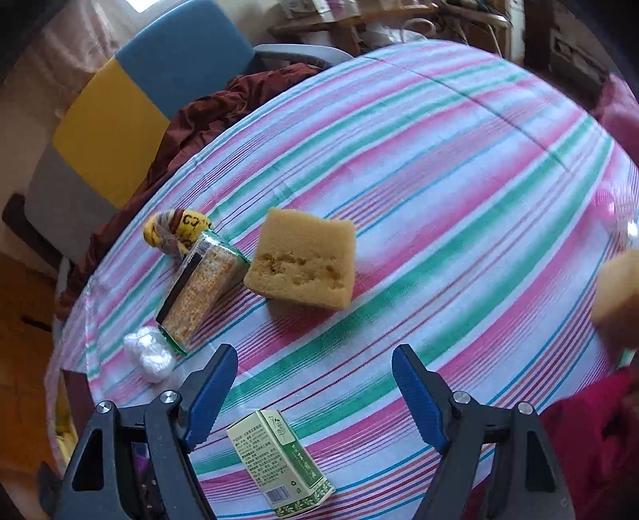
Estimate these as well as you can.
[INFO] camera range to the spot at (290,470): 10.8 cm
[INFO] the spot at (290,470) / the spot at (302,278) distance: 11.8 cm
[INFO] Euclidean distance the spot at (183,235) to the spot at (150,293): 10.2 cm
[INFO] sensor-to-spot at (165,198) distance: 30.8 cm
